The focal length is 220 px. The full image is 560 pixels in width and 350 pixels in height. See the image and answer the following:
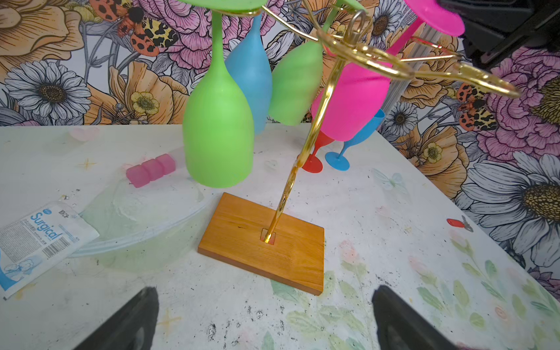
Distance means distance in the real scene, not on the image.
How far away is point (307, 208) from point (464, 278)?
1.189 feet

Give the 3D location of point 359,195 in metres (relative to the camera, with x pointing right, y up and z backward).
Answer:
(0.205, -0.049, -0.596)

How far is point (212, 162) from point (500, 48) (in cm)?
33.2

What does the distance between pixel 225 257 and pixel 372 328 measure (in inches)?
10.26

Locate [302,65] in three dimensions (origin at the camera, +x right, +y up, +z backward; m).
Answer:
(0.031, 0.148, -0.325)

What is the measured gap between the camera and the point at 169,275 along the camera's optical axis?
33.0 centimetres

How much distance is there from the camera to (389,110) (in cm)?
93.4

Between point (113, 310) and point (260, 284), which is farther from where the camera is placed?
point (260, 284)

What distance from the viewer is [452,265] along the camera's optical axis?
20.49 inches

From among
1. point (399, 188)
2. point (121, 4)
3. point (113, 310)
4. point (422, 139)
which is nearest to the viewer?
point (113, 310)

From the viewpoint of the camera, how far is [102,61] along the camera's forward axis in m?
0.441

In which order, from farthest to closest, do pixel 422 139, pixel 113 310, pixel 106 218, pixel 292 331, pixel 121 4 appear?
pixel 422 139, pixel 121 4, pixel 106 218, pixel 292 331, pixel 113 310

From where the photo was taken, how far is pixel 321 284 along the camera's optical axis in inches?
14.67

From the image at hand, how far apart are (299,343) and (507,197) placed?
0.716m

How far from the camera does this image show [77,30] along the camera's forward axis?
15.53 inches

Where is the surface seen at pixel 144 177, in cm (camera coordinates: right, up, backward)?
(-26.5, -0.5, -42.3)

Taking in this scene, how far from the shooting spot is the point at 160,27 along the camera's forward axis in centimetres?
44.6

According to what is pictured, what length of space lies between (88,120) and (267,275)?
0.527 meters

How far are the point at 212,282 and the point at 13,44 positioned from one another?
0.526 m

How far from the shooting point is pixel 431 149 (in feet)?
2.682

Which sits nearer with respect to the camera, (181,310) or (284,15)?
(181,310)

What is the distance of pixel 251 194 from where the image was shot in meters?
0.489

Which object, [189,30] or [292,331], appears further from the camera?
[189,30]
